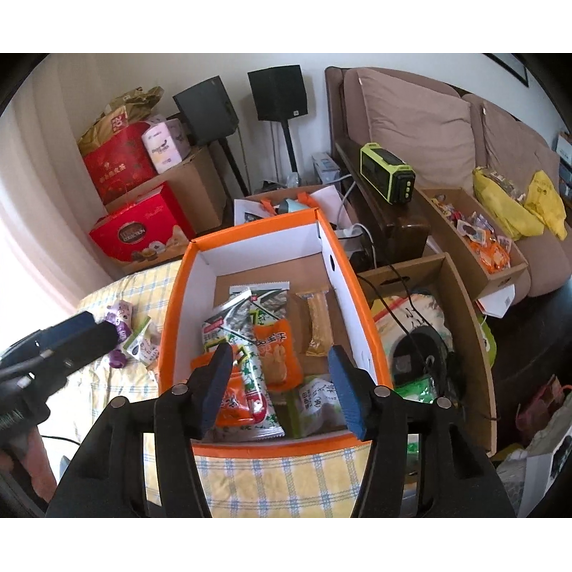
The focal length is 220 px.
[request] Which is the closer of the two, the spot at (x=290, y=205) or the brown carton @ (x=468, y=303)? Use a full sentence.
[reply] In the depth comparison of the spot at (x=290, y=205) and the brown carton @ (x=468, y=303), the closer one is the brown carton @ (x=468, y=303).
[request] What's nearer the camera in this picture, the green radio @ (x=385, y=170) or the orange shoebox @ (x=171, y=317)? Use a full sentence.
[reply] The green radio @ (x=385, y=170) and the orange shoebox @ (x=171, y=317) differ in depth, and the closer of them is the orange shoebox.
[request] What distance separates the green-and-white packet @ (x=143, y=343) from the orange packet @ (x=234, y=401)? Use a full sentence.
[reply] The 3D distance between the green-and-white packet @ (x=143, y=343) and the orange packet @ (x=234, y=401) comes to 0.167 m.
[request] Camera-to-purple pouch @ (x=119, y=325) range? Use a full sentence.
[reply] The camera is separated from the purple pouch @ (x=119, y=325) by 0.286 m.
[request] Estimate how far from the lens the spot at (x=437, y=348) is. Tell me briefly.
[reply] The depth of the spot at (x=437, y=348) is 0.319 m.
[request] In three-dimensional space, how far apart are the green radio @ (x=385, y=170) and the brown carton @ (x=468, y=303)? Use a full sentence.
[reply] The green radio @ (x=385, y=170) and the brown carton @ (x=468, y=303) are 0.288 m apart.
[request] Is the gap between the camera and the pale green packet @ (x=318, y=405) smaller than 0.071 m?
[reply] No.
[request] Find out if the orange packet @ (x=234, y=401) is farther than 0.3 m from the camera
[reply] No.
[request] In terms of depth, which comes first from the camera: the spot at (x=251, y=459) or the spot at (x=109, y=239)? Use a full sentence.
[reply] Comparing how far the spot at (x=251, y=459) and the spot at (x=109, y=239) are from the camera, the nearer is the spot at (x=251, y=459).
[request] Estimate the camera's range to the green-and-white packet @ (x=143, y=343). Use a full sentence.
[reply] Seen from the camera, the green-and-white packet @ (x=143, y=343) lies at a depth of 0.251 m.
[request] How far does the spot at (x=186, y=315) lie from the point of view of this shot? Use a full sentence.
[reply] The range from the camera to the spot at (x=186, y=315) is 0.231 m.
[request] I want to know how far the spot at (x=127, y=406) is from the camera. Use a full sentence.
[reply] The range from the camera to the spot at (x=127, y=406) is 0.061 m.
